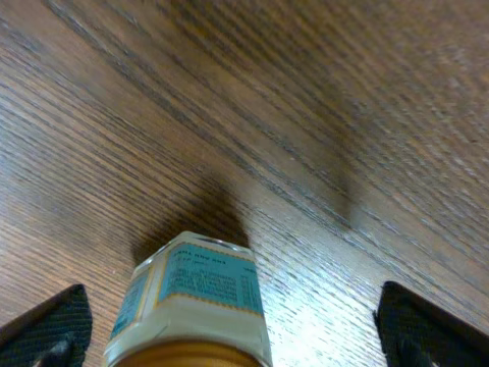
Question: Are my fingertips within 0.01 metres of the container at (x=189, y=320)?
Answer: no

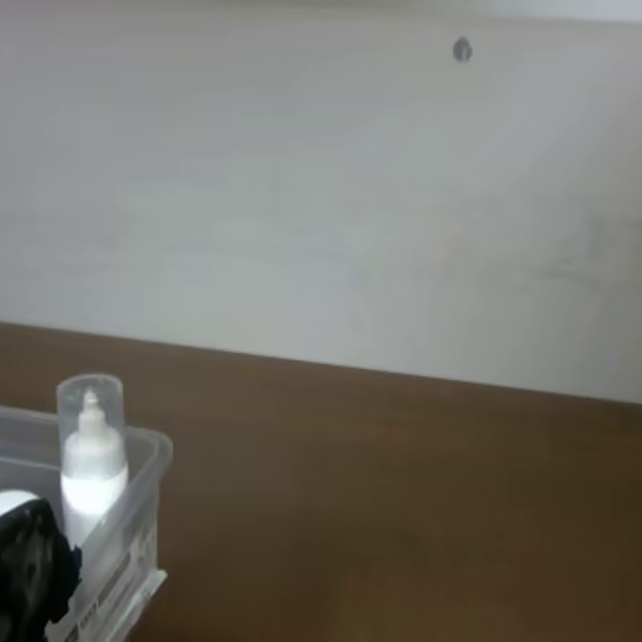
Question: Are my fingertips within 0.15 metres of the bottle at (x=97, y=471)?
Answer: no

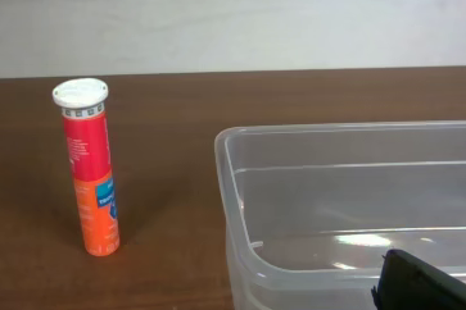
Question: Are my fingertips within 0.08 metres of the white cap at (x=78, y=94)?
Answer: no

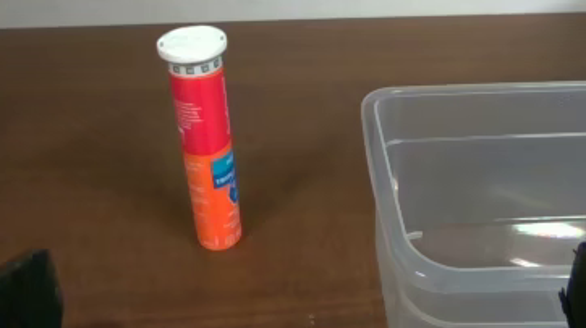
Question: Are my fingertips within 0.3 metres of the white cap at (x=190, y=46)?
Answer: yes

